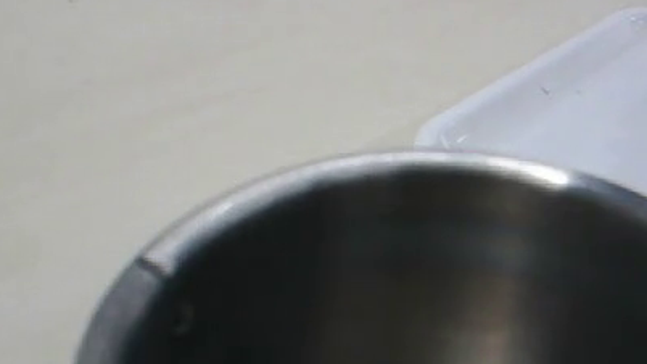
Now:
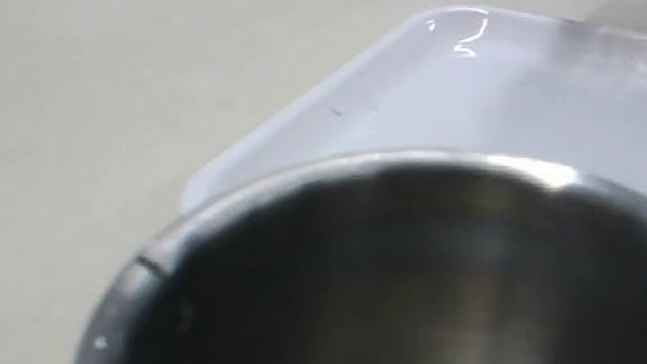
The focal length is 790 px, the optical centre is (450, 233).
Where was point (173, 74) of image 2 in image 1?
[384, 41]
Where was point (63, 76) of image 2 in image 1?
[286, 29]
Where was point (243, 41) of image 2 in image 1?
[447, 18]
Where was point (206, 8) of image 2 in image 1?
out of view
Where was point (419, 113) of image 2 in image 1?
[621, 107]
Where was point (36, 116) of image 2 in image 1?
[265, 62]
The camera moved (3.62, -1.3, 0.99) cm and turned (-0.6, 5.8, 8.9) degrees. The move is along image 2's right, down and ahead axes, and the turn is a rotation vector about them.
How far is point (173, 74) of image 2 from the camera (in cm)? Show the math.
In image 1: (384, 41)
Lens distortion: small
With the camera's turn undone = (384, 41) rotated by (0.6, -5.8, -8.9) degrees = (272, 48)
Parallax in x = 272 - 173 = 99 px
Pixels from centre = 272 - 450 = -178 px
Depth = (focal length · move right - pixels from centre · move ahead) / parallax = (790 · 3.62 - (-178) · 0.99) / 99 = (2859.8 - (-176.22)) / 99 = 3036.02 / 99 = 30.7 cm
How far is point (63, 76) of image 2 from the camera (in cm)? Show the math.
In image 1: (286, 29)
Lens distortion: small
With the camera's turn undone = (286, 29) rotated by (0.6, -5.8, -8.9) degrees = (169, 49)
Parallax in x = 169 - 63 = 106 px
Pixels from centre = 169 - 450 = -281 px
Depth = (focal length · move right - pixels from centre · move ahead) / parallax = (790 · 3.62 - (-281) · 0.99) / 106 = (2859.8 - (-278.19)) / 106 = 3137.99 / 106 = 29.6 cm
